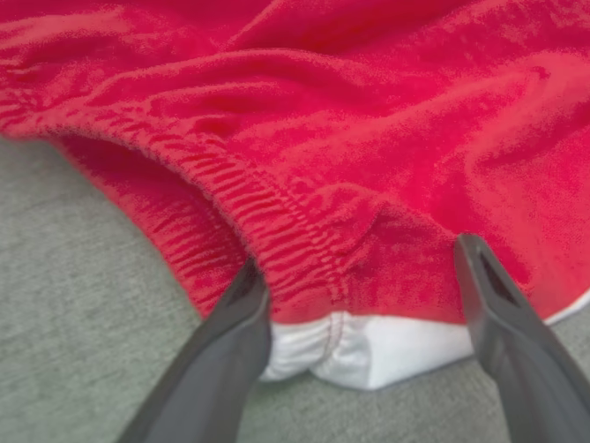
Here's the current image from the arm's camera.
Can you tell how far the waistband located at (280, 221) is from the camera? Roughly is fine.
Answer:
0.10 m
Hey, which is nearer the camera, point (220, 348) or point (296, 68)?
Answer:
point (220, 348)
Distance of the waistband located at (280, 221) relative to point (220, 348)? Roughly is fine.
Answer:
0.04 m
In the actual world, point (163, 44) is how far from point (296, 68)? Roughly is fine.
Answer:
0.04 m
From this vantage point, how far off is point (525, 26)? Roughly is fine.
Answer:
0.13 m
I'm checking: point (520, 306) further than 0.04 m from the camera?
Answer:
yes
